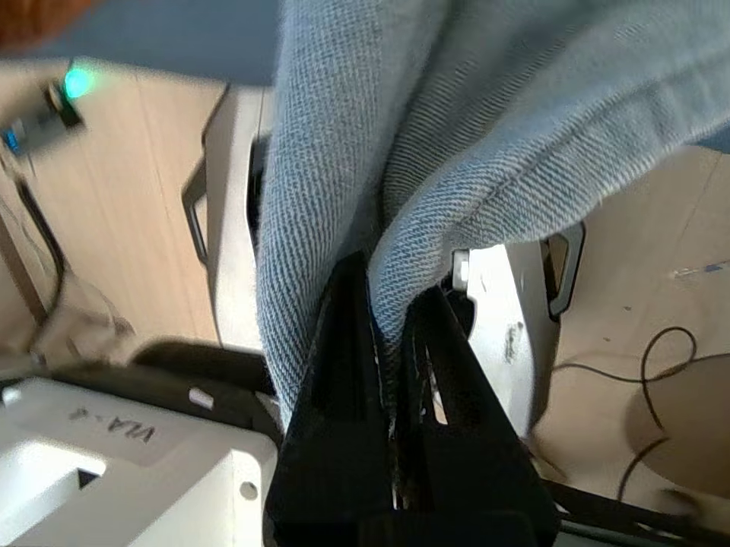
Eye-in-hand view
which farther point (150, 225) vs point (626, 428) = point (150, 225)
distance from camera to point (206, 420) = 30.1 cm
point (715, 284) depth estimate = 83.7 cm
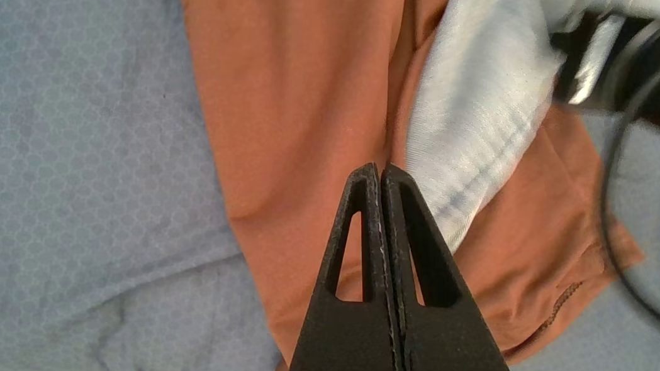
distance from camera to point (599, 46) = 19.6 cm
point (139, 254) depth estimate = 23.8 cm
